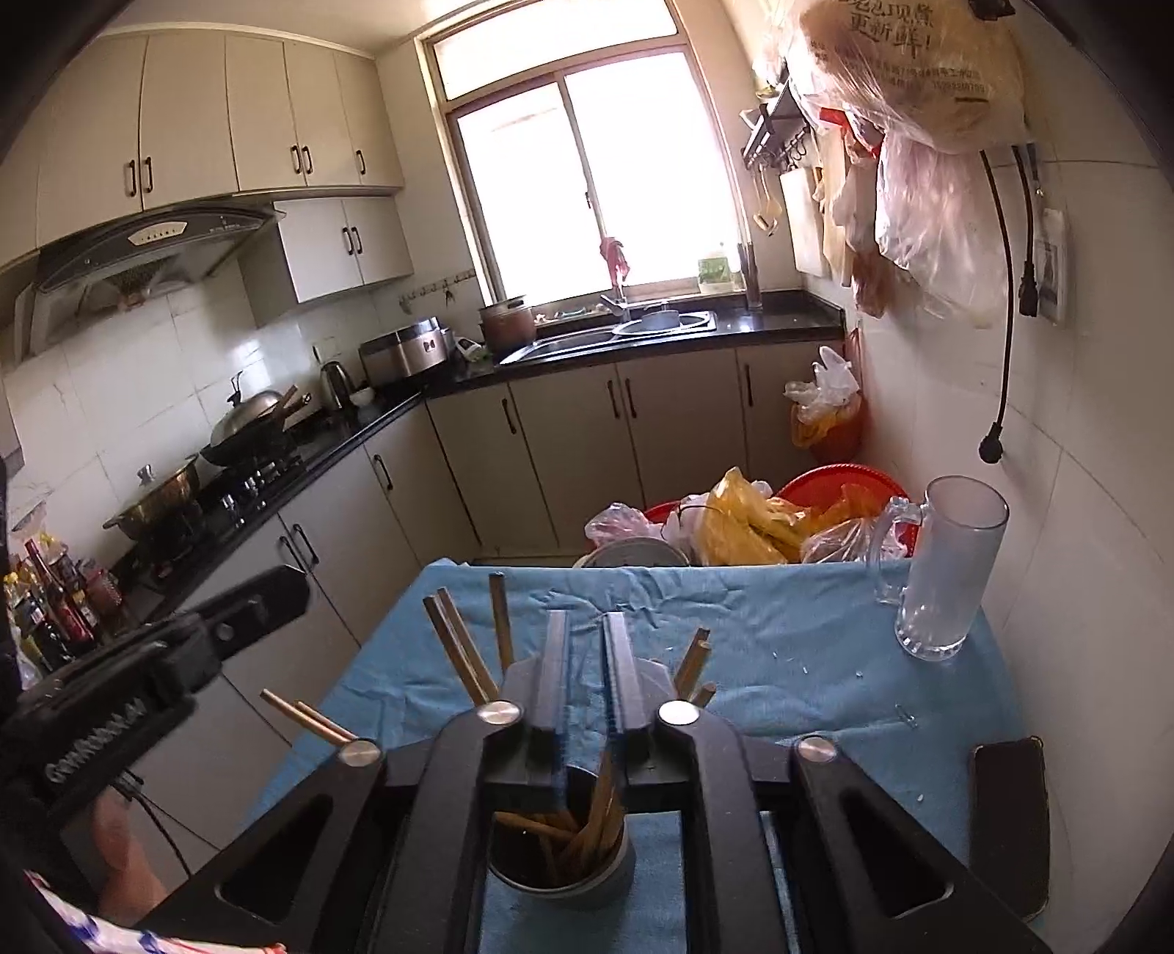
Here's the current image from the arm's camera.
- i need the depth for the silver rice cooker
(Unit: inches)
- 57.8 inches
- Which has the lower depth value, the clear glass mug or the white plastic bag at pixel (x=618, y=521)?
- the clear glass mug
